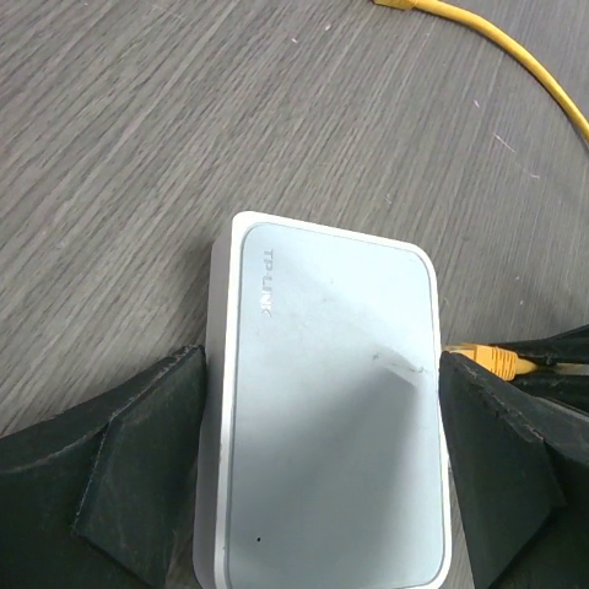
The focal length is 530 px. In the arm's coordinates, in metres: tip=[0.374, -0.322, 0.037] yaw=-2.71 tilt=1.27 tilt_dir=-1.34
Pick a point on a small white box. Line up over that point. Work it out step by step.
Small white box: pixel (323, 491)
Spot straight below the gripper: (319, 361)
Offset right in the image ≈ -0.002 m
Offset up in the image ≈ -0.035 m
Image right, in the arm's axes = (cos(yaw), sin(yaw)) = (cos(-2.71), sin(-2.71)) = (-0.908, -0.418)
Image up, in the arm's axes = (-sin(yaw), cos(yaw)) = (0.418, -0.908)
Move = offset right × image right + offset up × image up = -0.002 × (-0.908, -0.418) + (-0.035) × (0.418, -0.908) = (-0.013, 0.033) m
Goal = tip + move = (0.374, -0.322) + (-0.013, 0.033) = (0.361, -0.289) m
Distance to move = √((-0.013)² + 0.033²) = 0.035 m
Lined up before moving (within 0.02 m)? 0.035 ≥ 0.02, so no
